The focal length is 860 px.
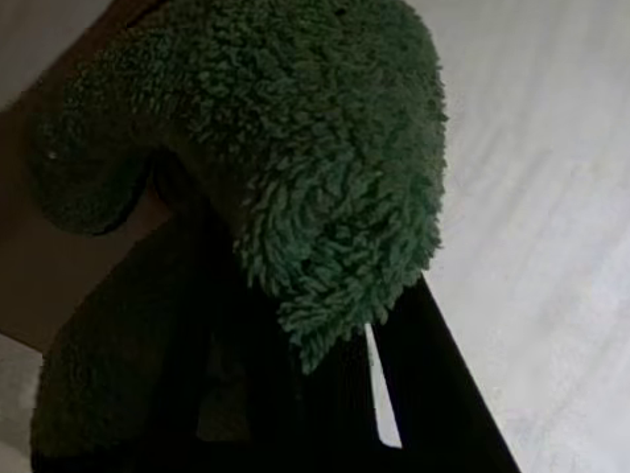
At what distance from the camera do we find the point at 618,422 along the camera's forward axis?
0.45 m

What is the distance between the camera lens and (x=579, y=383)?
0.44m

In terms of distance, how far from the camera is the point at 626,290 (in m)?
0.45

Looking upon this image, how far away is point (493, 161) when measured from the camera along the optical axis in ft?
1.42

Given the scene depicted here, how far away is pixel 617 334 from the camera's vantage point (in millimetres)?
448

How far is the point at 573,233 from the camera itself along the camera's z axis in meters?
0.44

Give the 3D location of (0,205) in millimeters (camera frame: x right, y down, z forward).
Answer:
(-145, -14, 382)

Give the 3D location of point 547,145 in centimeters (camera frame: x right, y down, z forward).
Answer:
(11.4, -4.5, 44.0)

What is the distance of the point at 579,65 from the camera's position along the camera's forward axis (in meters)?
0.44

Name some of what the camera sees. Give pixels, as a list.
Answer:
- cloth (279, 116)

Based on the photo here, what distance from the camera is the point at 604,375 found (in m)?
0.45
